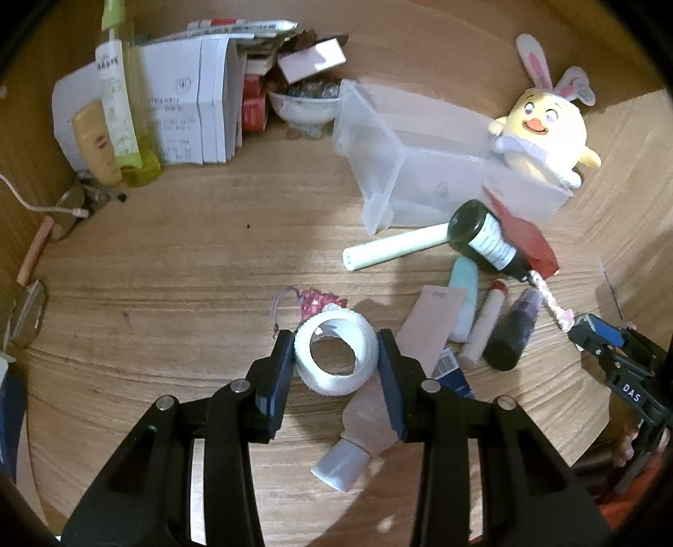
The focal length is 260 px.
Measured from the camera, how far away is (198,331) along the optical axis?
0.450 feet

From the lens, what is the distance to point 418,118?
0.271 metres

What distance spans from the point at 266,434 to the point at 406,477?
0.097 m

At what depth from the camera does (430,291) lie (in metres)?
0.169

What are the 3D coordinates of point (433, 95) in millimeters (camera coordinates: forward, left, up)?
(325, -157, 285)

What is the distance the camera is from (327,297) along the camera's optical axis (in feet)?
0.534

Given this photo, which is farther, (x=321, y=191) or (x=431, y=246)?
(x=321, y=191)

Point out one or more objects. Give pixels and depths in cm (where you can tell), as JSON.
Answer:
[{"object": "pale green tube", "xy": [395, 250], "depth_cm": 18.4}, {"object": "dark bottle", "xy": [483, 240], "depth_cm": 16.5}, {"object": "green spray bottle", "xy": [122, 105]}, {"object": "pink bead charm", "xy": [316, 303]}, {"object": "bowl", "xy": [303, 105], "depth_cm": 23.9}, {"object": "white tape roll", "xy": [334, 356], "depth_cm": 14.4}]

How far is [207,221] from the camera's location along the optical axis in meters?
0.186

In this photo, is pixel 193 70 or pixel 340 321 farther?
pixel 193 70

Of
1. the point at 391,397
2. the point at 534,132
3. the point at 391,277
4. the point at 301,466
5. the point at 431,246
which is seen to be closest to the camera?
the point at 391,397

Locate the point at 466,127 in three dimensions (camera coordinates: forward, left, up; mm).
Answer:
(287, -182, 202)

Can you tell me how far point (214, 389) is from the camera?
0.120 m

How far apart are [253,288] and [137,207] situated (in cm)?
15.3

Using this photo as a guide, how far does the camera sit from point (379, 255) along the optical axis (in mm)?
179

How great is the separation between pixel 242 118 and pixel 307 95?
0.251 ft

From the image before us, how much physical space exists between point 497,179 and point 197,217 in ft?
0.811

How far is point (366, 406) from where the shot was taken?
11.3 centimetres
